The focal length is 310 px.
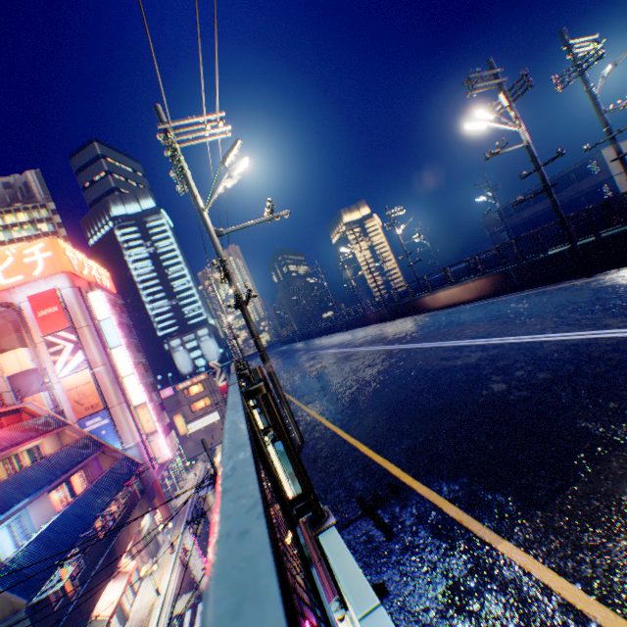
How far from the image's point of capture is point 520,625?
2432mm

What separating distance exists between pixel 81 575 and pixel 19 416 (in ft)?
53.9

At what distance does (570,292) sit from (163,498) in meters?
39.3

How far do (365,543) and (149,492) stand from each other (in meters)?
31.7

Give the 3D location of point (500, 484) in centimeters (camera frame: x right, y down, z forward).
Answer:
(234, 214, 393)

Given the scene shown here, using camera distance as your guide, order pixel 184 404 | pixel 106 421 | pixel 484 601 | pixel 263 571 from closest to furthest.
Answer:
pixel 263 571
pixel 484 601
pixel 106 421
pixel 184 404

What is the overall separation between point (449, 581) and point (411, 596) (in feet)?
1.26

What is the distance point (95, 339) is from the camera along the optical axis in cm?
3362

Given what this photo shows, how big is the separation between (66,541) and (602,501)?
2349cm

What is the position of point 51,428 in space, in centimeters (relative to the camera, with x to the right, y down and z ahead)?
(-2170, 953, 2595)

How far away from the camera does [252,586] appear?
0.90 feet

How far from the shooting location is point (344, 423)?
831 cm

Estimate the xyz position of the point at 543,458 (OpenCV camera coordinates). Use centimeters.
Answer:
(296, 187, 404)

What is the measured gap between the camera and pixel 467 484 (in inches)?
164

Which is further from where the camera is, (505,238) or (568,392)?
(505,238)

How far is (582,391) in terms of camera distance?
16.9 ft

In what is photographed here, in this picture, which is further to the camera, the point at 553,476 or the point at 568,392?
the point at 568,392

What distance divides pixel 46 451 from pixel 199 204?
98.1ft

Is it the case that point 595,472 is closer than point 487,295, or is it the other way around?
point 595,472

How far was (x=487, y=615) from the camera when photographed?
2.59 metres

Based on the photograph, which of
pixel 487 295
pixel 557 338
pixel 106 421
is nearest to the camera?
pixel 557 338

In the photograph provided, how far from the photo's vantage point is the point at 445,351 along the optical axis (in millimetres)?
11055

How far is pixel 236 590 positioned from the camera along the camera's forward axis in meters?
0.28
